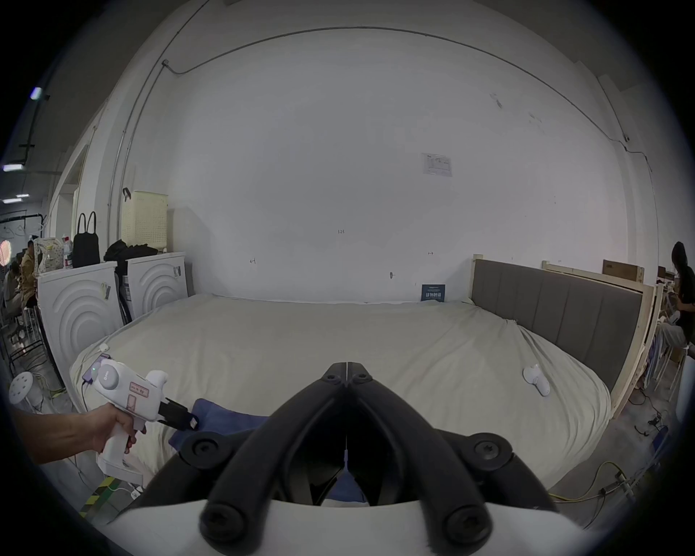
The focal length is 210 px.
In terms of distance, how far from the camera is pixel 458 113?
1151mm

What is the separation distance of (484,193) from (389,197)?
2.533 feet

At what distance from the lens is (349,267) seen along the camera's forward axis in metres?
1.369

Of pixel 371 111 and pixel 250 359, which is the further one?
pixel 371 111

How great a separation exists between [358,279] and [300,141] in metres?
1.084

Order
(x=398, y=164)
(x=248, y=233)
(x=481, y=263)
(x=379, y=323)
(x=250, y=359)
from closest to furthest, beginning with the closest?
(x=250, y=359) → (x=379, y=323) → (x=481, y=263) → (x=398, y=164) → (x=248, y=233)

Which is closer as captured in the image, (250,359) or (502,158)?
(250,359)

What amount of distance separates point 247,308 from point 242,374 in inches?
25.10

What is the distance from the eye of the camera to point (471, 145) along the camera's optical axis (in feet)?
3.921

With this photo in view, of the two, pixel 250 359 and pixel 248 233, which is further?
pixel 248 233

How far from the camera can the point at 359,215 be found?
4.321 ft

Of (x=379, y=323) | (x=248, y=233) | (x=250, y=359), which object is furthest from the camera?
(x=248, y=233)

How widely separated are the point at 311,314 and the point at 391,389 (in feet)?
2.131

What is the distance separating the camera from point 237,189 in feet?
4.323

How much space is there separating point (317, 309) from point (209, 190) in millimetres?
1314

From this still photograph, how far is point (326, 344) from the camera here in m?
0.738

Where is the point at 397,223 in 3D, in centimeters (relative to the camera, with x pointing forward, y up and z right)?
(131.7, 36.3, 33.6)

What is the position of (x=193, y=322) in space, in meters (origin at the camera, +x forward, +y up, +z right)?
(0.811, -0.218, -0.759)

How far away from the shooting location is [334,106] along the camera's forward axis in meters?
1.191

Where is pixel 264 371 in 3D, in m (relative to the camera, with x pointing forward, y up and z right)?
(0.546, -0.280, -0.251)

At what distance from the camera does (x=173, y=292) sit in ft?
3.836

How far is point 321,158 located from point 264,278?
37.11 inches

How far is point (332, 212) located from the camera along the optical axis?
132.1 centimetres
